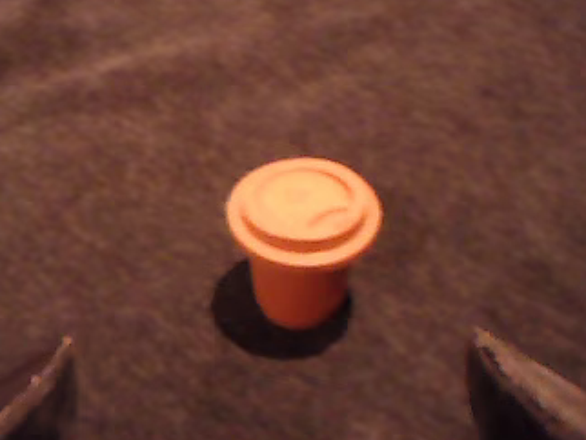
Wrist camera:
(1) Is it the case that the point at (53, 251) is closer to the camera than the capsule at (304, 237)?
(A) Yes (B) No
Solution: B
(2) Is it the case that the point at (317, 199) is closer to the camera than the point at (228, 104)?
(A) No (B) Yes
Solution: B
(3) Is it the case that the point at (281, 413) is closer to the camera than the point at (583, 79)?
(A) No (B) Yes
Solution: B
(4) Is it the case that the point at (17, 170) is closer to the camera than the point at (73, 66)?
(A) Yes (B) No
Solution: A
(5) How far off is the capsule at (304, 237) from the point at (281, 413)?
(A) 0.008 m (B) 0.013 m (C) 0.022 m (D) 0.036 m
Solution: D
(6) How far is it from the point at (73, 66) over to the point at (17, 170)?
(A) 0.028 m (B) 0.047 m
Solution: B
